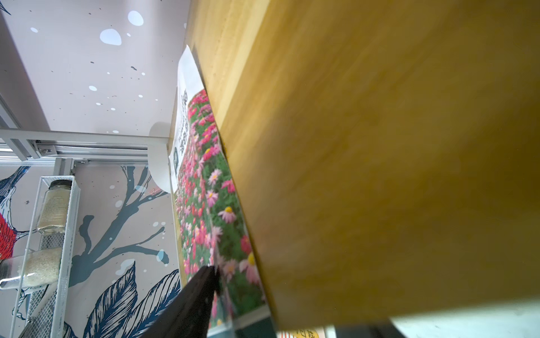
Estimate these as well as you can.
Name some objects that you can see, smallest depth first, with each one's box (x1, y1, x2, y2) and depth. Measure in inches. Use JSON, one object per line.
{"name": "white wire basket", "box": [10, 175, 80, 338], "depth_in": 14.0}
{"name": "glass jar", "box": [37, 180, 72, 234], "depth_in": 15.4}

